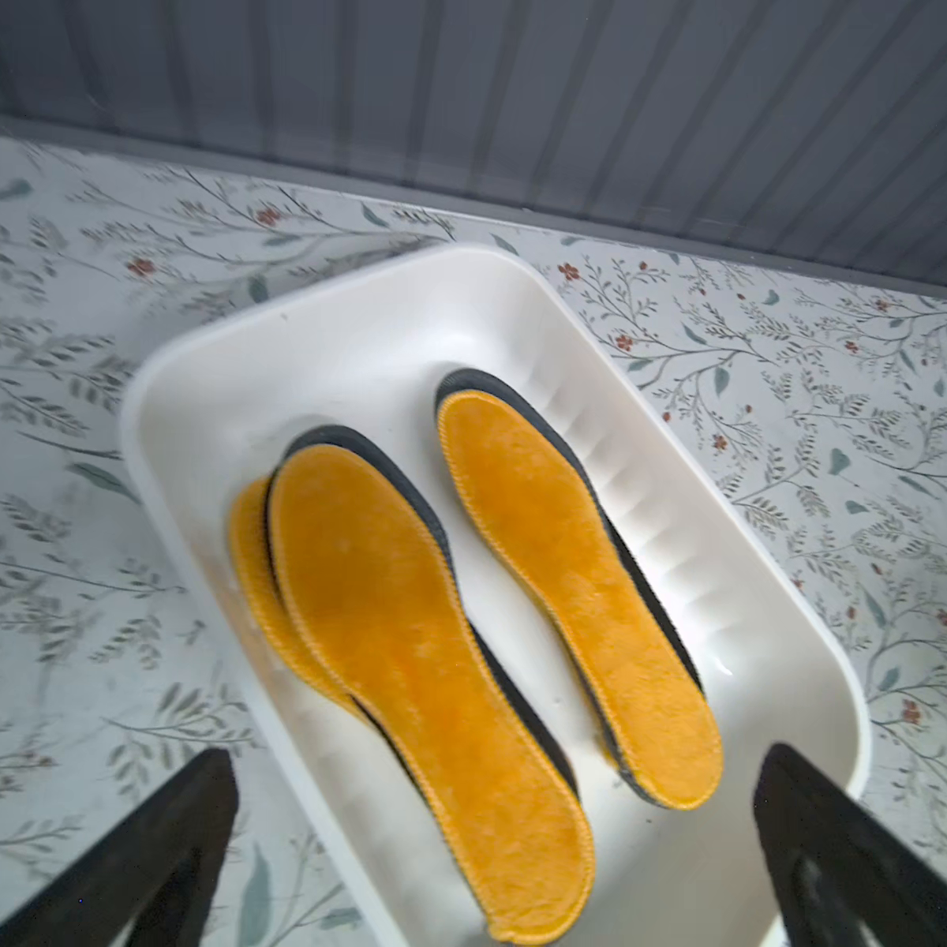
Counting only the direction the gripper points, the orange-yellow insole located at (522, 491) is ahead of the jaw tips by 20.4 centimetres.
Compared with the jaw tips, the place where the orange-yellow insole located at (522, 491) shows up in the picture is higher.
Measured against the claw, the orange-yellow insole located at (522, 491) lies right.
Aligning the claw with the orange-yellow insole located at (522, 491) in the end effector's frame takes 1.7 centimetres right and 5.8 centimetres down.
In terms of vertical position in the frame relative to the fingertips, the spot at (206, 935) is further down.
